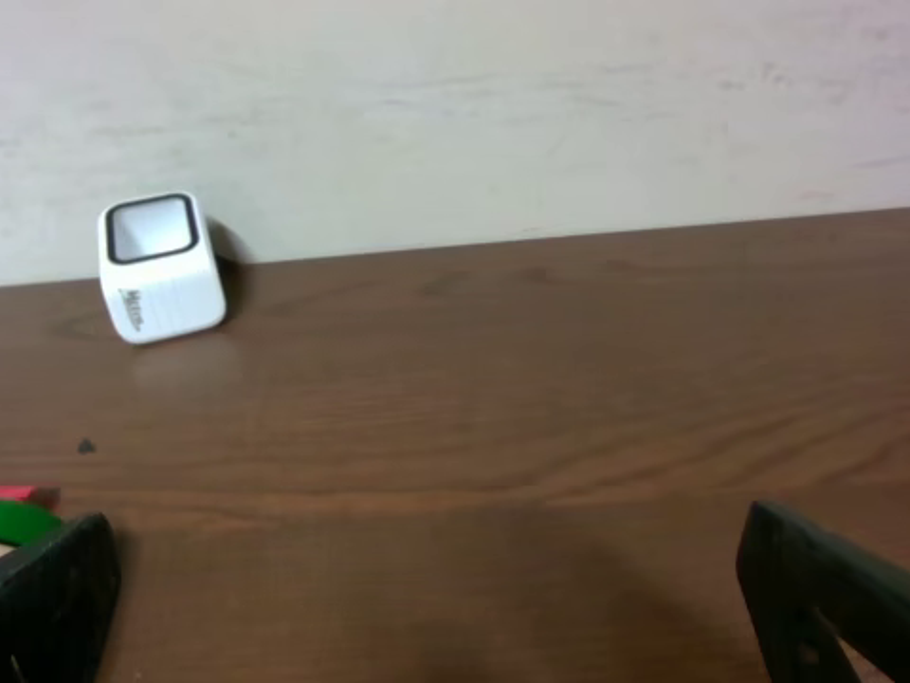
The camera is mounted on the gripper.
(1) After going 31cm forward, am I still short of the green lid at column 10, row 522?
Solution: no
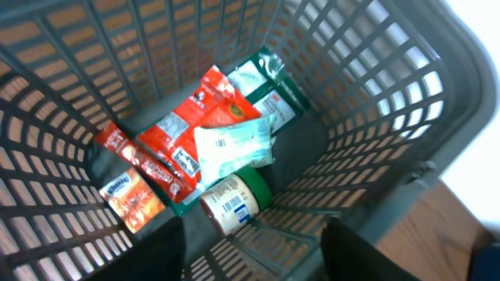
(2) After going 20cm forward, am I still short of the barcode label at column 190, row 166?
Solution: yes
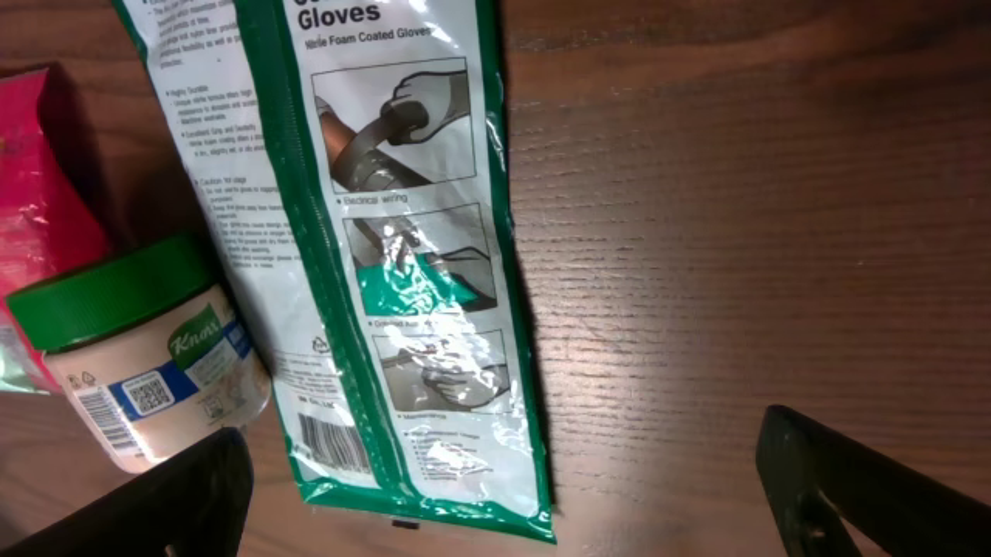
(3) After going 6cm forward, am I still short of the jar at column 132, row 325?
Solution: yes
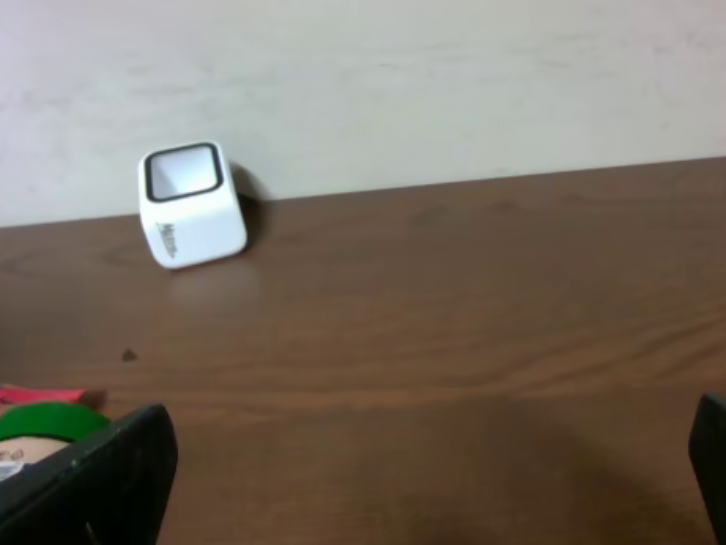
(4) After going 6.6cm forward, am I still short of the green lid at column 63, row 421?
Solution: yes
